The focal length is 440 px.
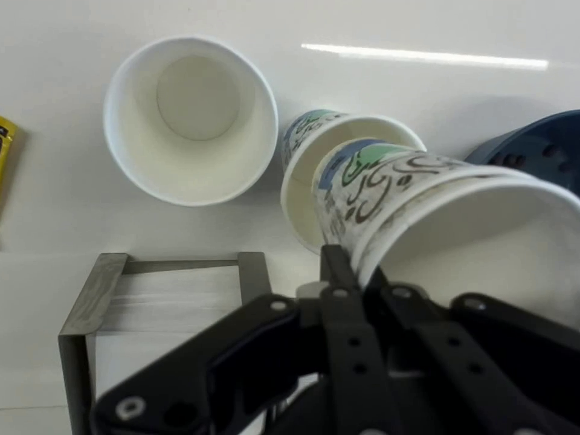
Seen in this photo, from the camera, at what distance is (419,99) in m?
0.353

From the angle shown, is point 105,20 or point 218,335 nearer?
point 218,335

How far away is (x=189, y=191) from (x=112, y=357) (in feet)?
0.453

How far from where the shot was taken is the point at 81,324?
0.277 metres

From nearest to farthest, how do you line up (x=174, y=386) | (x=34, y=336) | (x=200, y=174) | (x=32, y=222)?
(x=174, y=386), (x=200, y=174), (x=32, y=222), (x=34, y=336)

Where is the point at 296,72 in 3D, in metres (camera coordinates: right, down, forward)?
(0.005, -0.107, 0.330)

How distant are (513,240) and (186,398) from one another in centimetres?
14.4

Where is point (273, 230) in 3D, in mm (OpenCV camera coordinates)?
(-15, 11, 379)

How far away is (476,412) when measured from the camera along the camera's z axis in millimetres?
78

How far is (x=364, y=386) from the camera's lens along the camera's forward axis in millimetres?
84

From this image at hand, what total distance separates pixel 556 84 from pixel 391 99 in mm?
135

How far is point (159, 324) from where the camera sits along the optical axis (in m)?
0.306

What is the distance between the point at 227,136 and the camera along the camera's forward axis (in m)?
0.327

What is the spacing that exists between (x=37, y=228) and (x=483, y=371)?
0.352 m

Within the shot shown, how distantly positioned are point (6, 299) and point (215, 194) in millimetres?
246

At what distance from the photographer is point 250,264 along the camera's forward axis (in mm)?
368

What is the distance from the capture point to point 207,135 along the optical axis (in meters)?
0.335

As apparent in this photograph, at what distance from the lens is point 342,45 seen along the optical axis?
32.8cm

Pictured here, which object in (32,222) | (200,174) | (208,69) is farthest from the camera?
(32,222)

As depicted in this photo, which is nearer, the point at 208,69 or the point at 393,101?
the point at 208,69

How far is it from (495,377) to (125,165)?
0.643ft

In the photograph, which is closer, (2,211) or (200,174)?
(200,174)

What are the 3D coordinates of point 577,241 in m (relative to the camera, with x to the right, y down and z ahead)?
(0.103, 0.009, 0.165)
